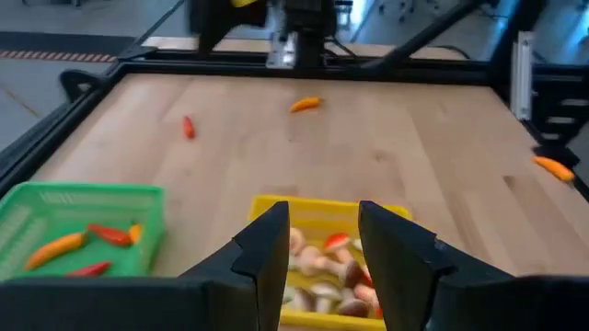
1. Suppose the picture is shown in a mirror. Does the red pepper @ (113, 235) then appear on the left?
no
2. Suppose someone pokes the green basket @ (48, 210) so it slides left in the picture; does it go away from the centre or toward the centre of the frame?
away from the centre
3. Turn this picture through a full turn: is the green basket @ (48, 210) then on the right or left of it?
left
